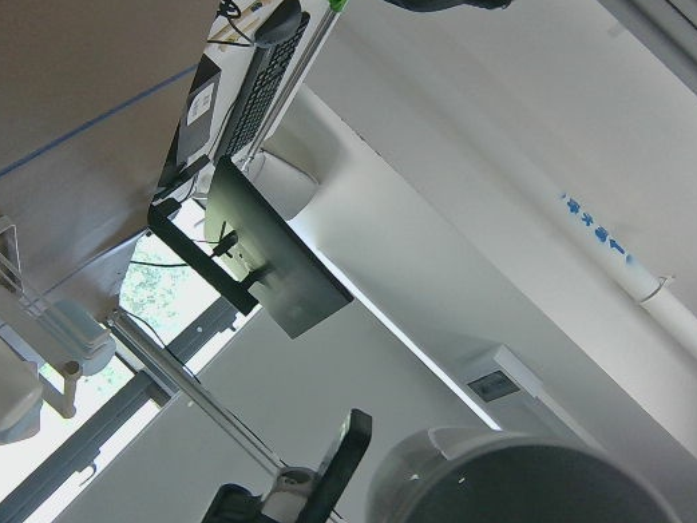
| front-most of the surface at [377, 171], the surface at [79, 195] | surface at [79, 195] |
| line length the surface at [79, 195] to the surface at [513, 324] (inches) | 80.5 |
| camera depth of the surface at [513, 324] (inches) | 98.9 |
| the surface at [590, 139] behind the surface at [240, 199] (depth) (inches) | 61.4 |
